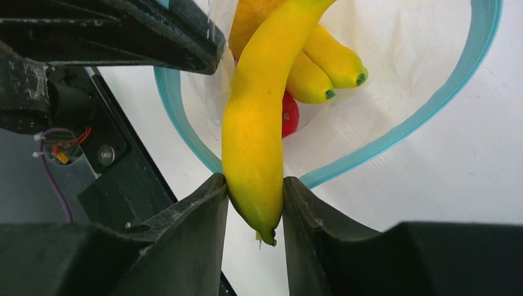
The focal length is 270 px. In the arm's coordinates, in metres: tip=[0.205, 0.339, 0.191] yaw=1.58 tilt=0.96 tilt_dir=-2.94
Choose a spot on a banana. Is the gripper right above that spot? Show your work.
Banana: pixel (256, 141)
Where the gripper would land: (255, 179)
Offset right in the image ≈ 0.006 m
Offset up in the image ≈ 0.020 m
Image right, in the arm's axes = (cos(yaw), sin(yaw)) = (cos(1.58), sin(1.58)) = (-0.009, 1.000)
Image up, in the arm's axes = (-sin(yaw), cos(yaw)) = (-1.000, -0.009)
Move = offset right × image right + offset up × image up = 0.006 × (-0.009, 1.000) + 0.020 × (-1.000, -0.009) = (-0.020, 0.006) m
New position = tip + move = (0.205, 0.339) + (-0.020, 0.006) = (0.185, 0.345) m
Distance to move = √((-0.020)² + 0.006²) = 0.021 m
Lined up (within 0.02 m)? 0.021 ≥ 0.02, so no
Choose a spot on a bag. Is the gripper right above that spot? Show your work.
Bag: pixel (383, 93)
Where the gripper would land: (255, 179)
Offset right in the image ≈ 0.101 m
Offset up in the image ≈ 0.088 m
Image right, in the arm's axes = (cos(yaw), sin(yaw)) = (cos(1.58), sin(1.58)) = (-0.009, 1.000)
Image up, in the arm's axes = (-sin(yaw), cos(yaw)) = (-1.000, -0.009)
Move = offset right × image right + offset up × image up = 0.101 × (-0.009, 1.000) + 0.088 × (-1.000, -0.009) = (-0.089, 0.100) m
New position = tip + move = (0.205, 0.339) + (-0.089, 0.100) = (0.116, 0.439) m
Distance to move = √((-0.089)² + 0.100²) = 0.134 m
Lined up (within 0.02 m)? 0.134 ≥ 0.02, so no
